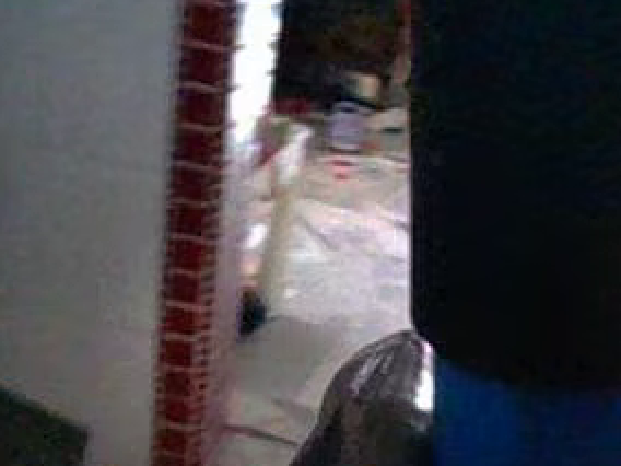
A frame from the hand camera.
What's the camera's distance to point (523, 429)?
6.1 cm
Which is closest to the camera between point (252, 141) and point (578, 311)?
Point (578, 311)
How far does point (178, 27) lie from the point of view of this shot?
108.8 cm
